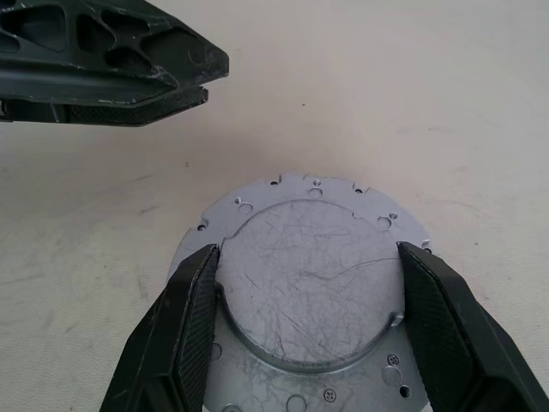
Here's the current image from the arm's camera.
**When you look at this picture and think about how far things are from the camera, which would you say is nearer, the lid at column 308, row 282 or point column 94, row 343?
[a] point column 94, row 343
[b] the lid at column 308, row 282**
b

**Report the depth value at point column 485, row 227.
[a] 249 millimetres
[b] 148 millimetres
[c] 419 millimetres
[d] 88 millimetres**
b

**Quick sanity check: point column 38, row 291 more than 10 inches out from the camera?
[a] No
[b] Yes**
a

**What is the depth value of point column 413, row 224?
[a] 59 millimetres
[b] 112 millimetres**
b

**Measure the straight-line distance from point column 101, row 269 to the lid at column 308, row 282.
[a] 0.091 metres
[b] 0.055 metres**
a

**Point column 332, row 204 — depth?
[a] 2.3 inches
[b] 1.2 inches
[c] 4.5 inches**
c

